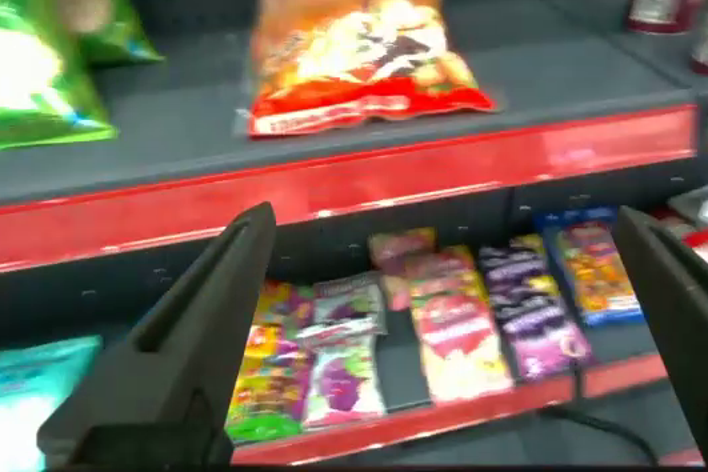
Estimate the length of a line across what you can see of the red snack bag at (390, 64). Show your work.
Real size ≈ 15.6 cm
Opposite edges: (252, 64), (467, 64)
Size in pixels = 467 − 252 = 215 px
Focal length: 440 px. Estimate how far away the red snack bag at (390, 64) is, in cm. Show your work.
Depth = focal length × real size / size in pixels = 440 × 15.6 / 215 = 31.9 cm
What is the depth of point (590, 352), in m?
0.634
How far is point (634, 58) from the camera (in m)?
0.390
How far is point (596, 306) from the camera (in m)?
0.663
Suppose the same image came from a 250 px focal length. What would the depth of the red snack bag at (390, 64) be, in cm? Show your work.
Depth = focal length × real size / size in pixels = 250 × 15.6 / 215 = 18.1 cm
